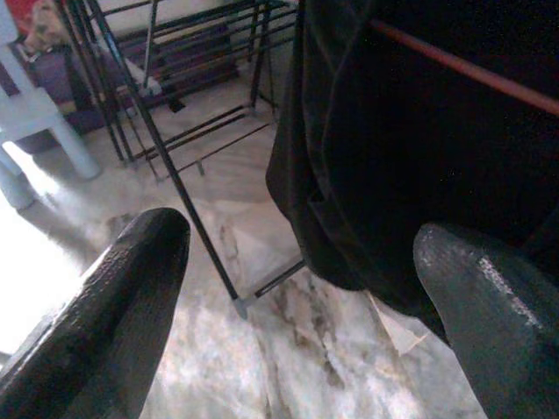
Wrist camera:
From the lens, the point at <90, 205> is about 47.5 inches away.
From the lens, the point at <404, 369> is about 29.9 inches away.
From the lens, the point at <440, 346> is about 31.1 inches away.
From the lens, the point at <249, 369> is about 30.9 inches away.
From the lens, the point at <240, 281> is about 37.0 inches away.
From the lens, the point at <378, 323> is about 32.9 inches away.
